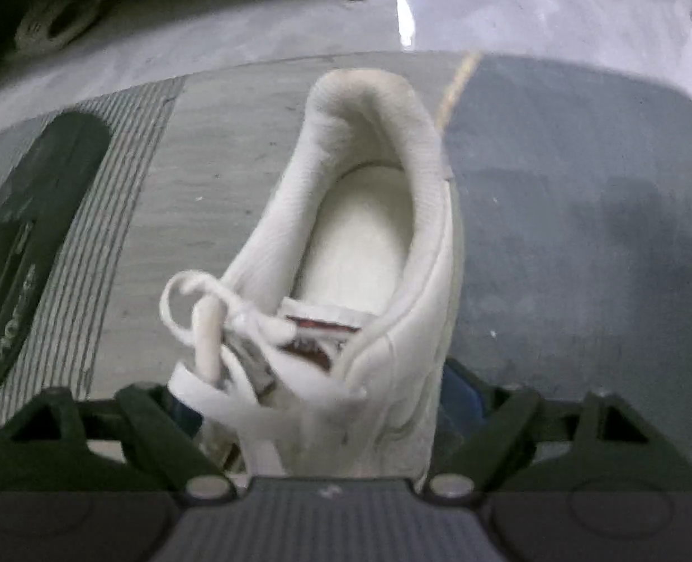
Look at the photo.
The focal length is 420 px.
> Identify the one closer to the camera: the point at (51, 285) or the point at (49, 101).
The point at (51, 285)
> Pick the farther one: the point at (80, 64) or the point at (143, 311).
The point at (80, 64)
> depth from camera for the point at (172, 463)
Approximately 0.065 metres
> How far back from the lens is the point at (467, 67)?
Approximately 0.266 metres
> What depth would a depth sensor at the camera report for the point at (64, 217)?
Approximately 0.268 metres
